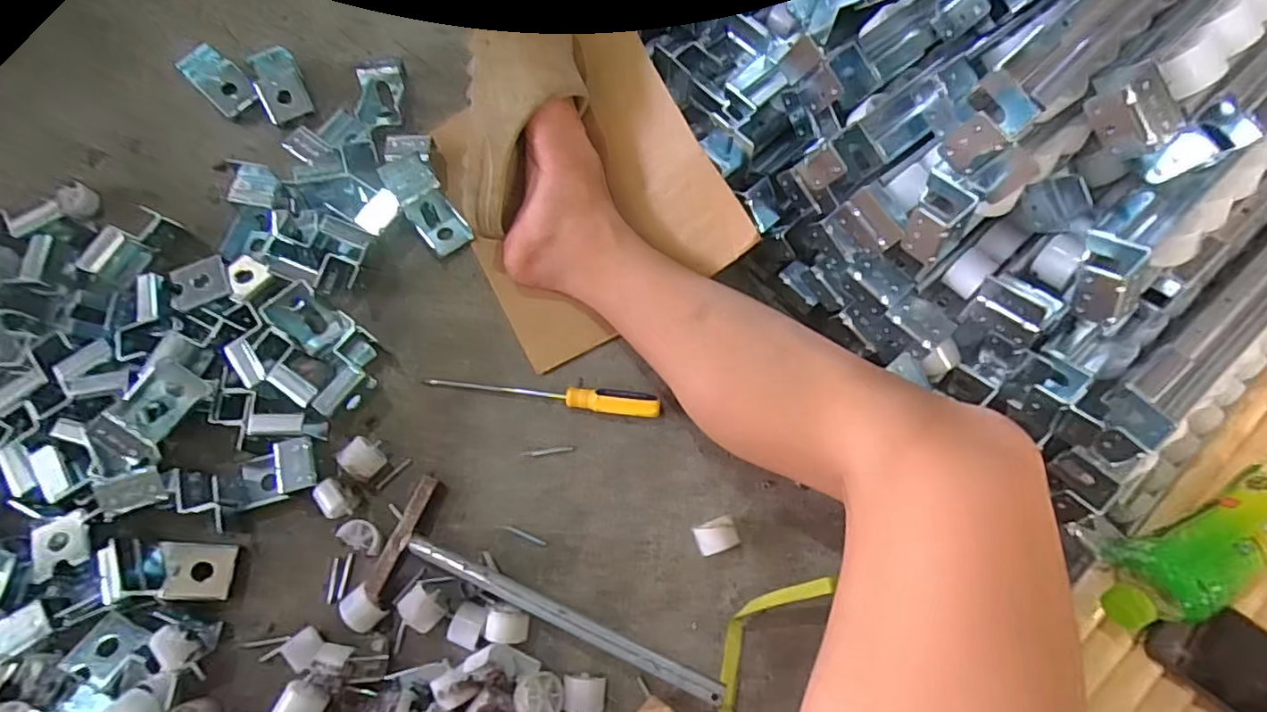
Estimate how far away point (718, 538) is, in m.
0.523
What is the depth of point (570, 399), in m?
0.563
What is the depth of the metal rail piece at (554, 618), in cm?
48.6
